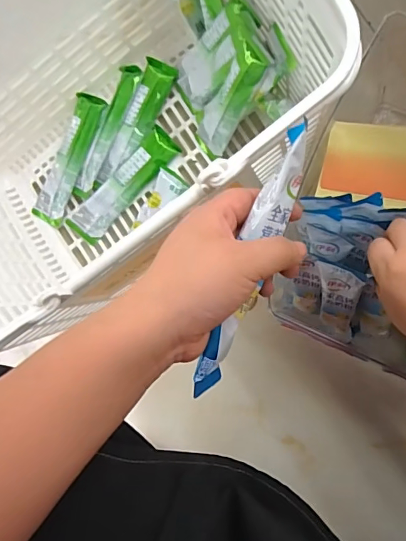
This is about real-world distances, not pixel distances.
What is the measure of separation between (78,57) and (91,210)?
6.52 inches

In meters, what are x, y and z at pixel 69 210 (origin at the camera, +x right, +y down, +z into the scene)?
(-0.162, -0.070, 0.609)

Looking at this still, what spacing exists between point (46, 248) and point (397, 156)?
0.436 meters

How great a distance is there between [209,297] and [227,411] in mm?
346

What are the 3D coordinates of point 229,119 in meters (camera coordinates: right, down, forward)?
(0.033, -0.159, 0.510)

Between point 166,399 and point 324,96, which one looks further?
point 166,399

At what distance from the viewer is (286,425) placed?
1.717 feet

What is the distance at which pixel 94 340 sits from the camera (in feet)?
0.728

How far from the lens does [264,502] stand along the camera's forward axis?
0.320 m

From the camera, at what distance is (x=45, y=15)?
0.508m

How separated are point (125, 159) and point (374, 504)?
51.3cm

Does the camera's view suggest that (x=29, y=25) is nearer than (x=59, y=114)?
Yes

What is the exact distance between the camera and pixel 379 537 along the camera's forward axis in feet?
1.564

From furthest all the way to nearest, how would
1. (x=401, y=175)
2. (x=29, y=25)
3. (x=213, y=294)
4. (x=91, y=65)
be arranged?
(x=91, y=65)
(x=29, y=25)
(x=401, y=175)
(x=213, y=294)

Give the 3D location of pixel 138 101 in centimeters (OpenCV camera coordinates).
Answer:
(-7.0, -19.4, 57.7)

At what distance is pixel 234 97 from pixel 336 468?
1.416 feet

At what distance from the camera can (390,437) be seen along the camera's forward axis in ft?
1.578

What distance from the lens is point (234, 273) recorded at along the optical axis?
0.234 m

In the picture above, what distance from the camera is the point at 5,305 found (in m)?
0.507

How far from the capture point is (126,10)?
54.0 cm

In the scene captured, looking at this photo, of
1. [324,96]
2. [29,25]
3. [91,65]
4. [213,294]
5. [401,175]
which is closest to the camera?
[213,294]

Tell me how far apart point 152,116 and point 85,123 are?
81mm
